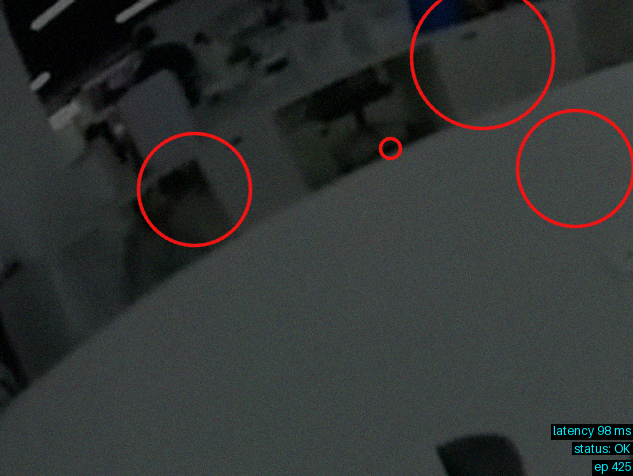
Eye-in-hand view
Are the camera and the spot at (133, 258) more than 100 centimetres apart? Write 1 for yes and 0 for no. 1
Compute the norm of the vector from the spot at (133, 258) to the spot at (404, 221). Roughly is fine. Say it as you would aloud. Two hundred ten centimetres.
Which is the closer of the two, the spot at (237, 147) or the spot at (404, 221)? The spot at (404, 221).
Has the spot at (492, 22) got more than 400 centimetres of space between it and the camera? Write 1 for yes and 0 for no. 0
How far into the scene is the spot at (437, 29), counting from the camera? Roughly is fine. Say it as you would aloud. Two hundred twenty-five centimetres.
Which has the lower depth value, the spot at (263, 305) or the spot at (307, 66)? The spot at (263, 305).
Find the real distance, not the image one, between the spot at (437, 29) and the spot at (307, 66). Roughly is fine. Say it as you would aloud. Sixty-five centimetres.
